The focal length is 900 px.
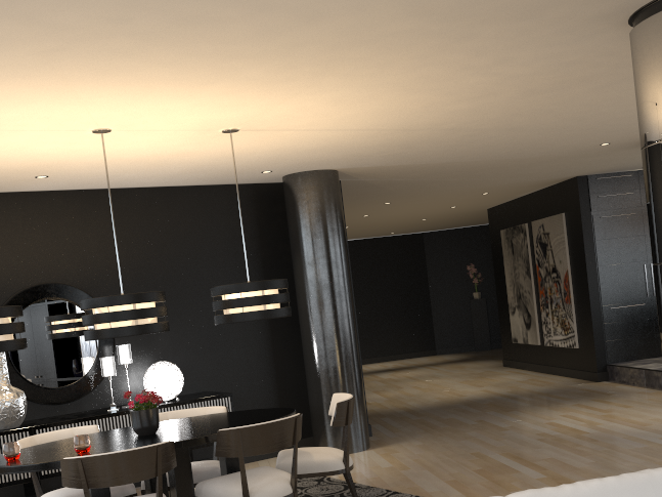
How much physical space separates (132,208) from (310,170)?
170 cm

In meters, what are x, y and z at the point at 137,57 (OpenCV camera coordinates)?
(-0.91, -0.89, 4.40)

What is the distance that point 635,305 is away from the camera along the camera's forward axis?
11921 millimetres

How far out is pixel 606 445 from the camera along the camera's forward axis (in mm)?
7500

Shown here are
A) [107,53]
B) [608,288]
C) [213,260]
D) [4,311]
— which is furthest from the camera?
[608,288]

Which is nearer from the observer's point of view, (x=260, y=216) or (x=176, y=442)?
(x=176, y=442)

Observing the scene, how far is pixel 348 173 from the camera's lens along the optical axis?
923cm

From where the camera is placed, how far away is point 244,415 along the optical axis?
6212 mm

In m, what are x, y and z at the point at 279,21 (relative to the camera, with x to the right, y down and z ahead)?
(-0.22, -0.99, 4.09)

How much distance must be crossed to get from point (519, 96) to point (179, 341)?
3.99m

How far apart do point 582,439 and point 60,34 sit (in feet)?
19.1

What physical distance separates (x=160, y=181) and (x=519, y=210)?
7.32 metres

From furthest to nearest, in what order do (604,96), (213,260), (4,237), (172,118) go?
(213,260)
(4,237)
(604,96)
(172,118)

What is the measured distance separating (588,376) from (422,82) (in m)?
7.61

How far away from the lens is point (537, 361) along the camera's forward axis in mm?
13900

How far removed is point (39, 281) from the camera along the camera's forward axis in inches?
313

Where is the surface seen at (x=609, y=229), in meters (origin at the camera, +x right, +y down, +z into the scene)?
(3.68, -0.25, 11.94)

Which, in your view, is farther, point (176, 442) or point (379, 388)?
point (379, 388)

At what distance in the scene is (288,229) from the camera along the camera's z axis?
30.4 ft

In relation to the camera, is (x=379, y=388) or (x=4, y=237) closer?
(x=4, y=237)

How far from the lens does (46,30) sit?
3870mm

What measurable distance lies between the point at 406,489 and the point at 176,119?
3177 millimetres

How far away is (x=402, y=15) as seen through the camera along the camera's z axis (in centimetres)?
421
